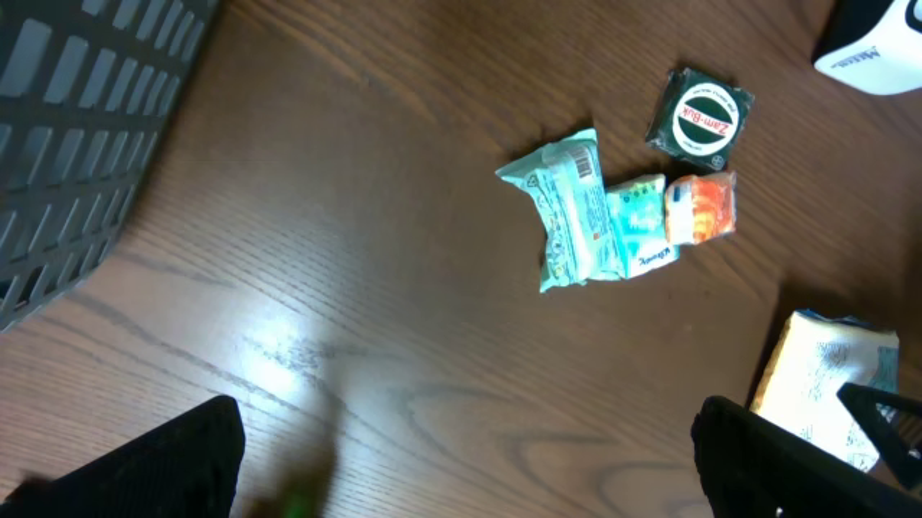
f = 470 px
**The grey slotted basket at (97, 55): does the gripper go up or down in its camera picture to point straight at it?**
Up.

**How far past the fingertips, in the pointing direction, is the snack bag at (699, 194)?**
About 10.7 inches.

**The teal packet at (555, 173) within 5 inches of the fingers' ends?**
Nope.

**What's the along-axis gap between the gripper tips and the grey slotted basket?**
About 5.8 inches.

